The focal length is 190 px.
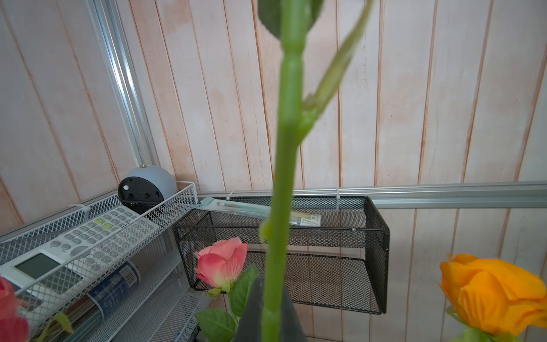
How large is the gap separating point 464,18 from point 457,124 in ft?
0.474

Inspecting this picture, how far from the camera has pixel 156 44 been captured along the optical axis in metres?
0.386

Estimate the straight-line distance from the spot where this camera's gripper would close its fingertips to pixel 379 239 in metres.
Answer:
0.211

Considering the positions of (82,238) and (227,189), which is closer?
(82,238)

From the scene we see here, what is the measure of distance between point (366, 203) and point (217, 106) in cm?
33.8

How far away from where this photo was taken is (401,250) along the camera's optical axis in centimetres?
40.0

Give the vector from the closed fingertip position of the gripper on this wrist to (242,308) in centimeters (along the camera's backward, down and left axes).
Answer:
(-14.0, 10.4, 3.2)

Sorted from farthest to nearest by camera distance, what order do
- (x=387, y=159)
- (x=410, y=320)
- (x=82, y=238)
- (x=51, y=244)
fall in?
(x=410, y=320) → (x=387, y=159) → (x=82, y=238) → (x=51, y=244)

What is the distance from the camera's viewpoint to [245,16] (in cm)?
33.9

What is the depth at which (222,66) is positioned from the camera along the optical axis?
1.222 feet

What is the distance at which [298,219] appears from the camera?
1.066 feet

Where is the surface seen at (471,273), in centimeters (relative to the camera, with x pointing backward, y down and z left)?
(-15.8, 7.6, -16.8)

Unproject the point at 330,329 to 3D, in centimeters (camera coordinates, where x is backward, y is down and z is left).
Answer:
(-50.3, 38.0, -16.4)

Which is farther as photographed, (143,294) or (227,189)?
(227,189)

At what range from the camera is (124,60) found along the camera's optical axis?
1.281 feet

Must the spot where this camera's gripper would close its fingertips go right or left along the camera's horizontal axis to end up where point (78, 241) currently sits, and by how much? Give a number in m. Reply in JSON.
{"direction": "left", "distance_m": 0.245}

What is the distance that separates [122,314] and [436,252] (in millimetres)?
568

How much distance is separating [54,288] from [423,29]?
57.1 centimetres

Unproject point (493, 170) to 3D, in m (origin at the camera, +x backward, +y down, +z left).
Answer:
(-0.325, -0.007, -0.383)

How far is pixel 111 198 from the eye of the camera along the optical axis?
0.349 m

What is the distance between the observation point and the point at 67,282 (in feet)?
0.685

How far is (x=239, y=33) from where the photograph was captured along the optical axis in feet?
1.145

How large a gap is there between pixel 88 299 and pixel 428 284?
2.017 ft

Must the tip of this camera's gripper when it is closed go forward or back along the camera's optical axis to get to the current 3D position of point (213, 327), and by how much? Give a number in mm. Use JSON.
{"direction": "forward", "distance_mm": 131}

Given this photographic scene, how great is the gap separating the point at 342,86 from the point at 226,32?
0.757ft

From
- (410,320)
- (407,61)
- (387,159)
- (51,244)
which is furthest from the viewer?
(410,320)
